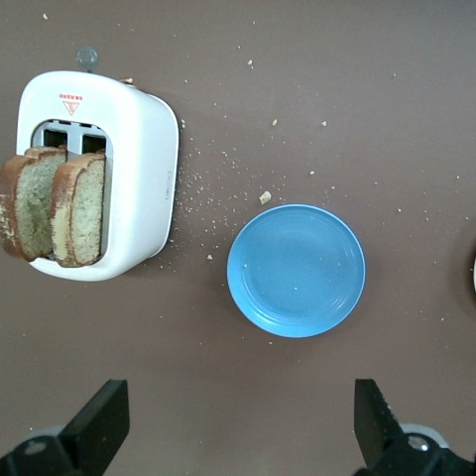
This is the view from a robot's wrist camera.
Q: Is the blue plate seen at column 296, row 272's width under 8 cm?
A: no
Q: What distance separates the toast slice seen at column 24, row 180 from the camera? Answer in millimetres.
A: 344 mm
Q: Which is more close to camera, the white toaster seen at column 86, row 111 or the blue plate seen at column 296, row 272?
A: the white toaster
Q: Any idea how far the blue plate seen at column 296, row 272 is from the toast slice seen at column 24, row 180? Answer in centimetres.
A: 36.0 cm
